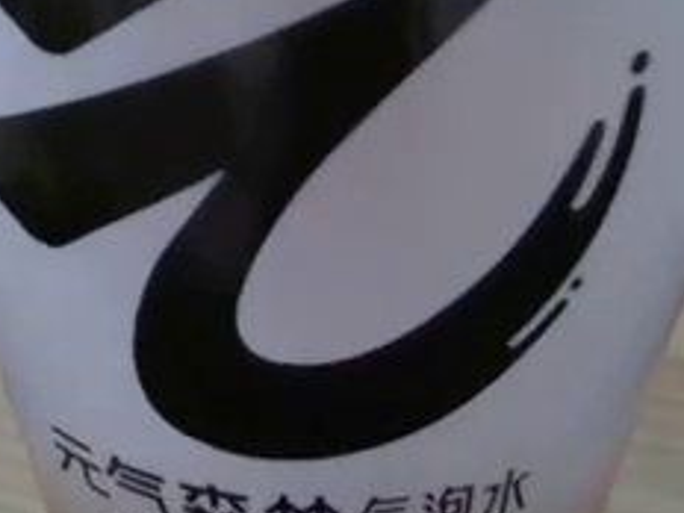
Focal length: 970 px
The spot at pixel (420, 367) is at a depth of 6.6 cm.
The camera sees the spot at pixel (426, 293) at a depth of 6.3 cm.
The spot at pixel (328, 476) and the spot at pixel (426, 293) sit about 1.7 cm from each other.
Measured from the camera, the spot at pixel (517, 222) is 6.2 cm away.
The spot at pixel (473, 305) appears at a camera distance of 6.4 cm.
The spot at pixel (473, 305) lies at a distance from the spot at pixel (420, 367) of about 0.6 cm.
